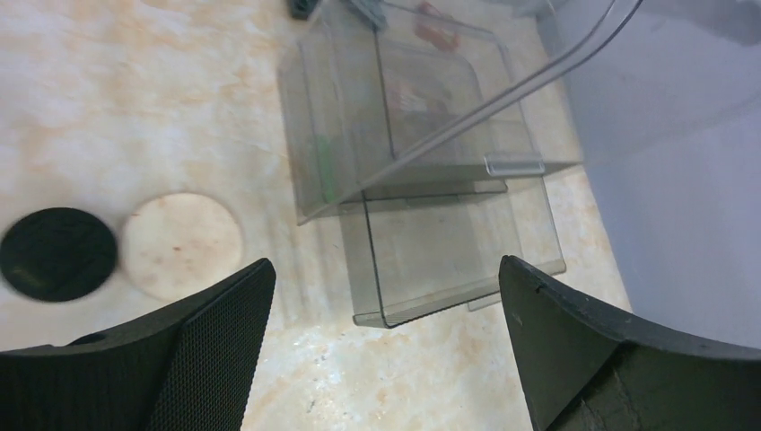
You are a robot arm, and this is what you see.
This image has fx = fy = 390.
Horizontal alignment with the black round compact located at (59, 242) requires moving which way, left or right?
Going by the photo, left.
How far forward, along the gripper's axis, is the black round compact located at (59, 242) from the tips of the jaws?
65 mm or so.
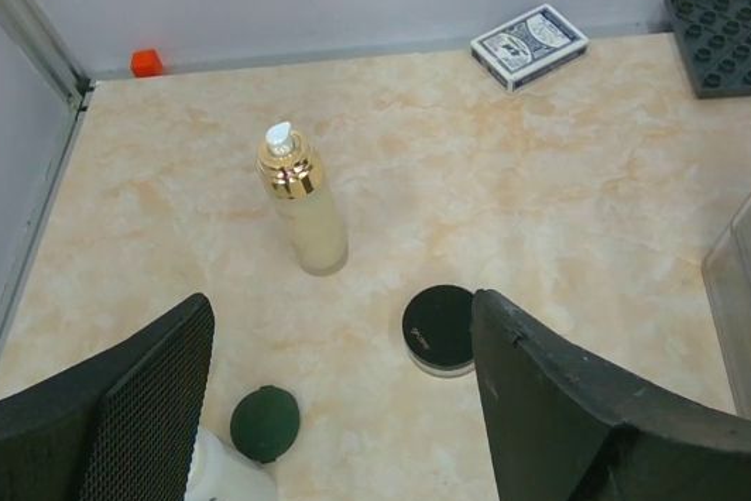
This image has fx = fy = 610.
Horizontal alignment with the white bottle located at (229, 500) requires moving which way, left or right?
Going by the photo, left.
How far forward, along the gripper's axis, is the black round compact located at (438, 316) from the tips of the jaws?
151 mm or so.
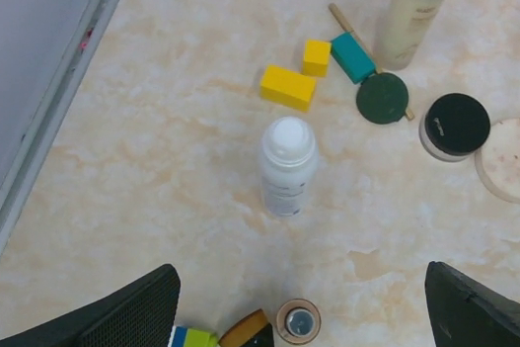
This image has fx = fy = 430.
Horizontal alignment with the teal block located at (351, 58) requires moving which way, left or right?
Going by the photo, right.
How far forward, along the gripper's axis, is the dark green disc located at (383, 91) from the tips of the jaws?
294 mm or so.
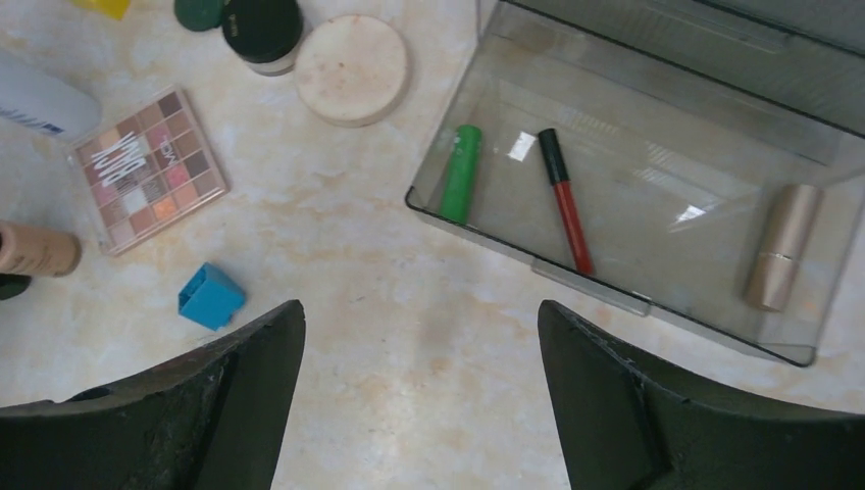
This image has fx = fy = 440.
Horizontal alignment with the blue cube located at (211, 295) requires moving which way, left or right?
Going by the photo, left.
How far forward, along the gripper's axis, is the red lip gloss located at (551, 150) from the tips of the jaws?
160 mm or so.
